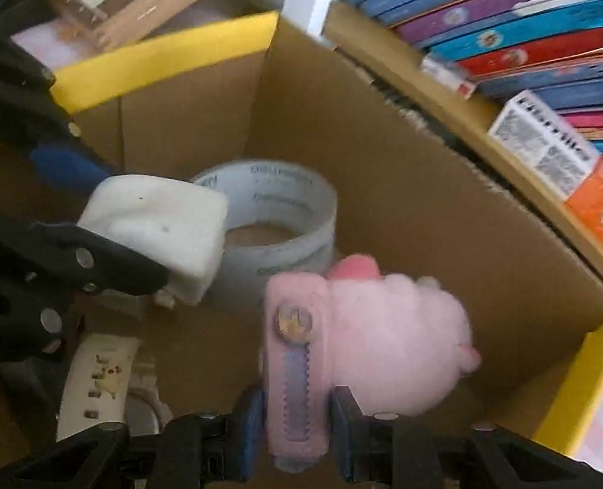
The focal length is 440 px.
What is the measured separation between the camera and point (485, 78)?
0.366m

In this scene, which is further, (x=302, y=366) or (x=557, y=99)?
(x=557, y=99)

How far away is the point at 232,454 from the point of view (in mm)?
90

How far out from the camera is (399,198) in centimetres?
21.8

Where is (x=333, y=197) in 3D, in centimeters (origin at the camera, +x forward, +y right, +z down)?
(21.3, 1.5, -2.3)

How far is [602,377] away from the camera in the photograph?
0.422ft

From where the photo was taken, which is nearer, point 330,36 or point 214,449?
point 214,449

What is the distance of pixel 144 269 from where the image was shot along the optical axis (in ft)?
0.471

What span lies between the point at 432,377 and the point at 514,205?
0.082 metres

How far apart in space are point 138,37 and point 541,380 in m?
0.403

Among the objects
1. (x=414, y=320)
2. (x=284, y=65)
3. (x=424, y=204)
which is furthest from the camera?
(x=284, y=65)

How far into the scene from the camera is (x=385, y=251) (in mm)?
240

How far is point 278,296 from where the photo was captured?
139mm

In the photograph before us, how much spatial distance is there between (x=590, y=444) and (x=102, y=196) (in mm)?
327

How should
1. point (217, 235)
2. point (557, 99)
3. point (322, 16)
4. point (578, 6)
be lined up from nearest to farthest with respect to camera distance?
point (217, 235) < point (578, 6) < point (557, 99) < point (322, 16)

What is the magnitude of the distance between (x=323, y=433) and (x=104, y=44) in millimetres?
360

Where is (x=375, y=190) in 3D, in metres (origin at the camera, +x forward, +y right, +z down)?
(0.227, 0.038, -0.028)

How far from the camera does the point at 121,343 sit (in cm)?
14.0

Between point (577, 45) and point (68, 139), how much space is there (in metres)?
0.373

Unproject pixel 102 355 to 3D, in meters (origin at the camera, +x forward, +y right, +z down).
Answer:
(0.131, -0.064, 0.035)

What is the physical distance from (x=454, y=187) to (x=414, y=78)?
0.220 m

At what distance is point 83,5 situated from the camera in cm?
32.9

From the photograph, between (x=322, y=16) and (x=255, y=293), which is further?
(x=322, y=16)
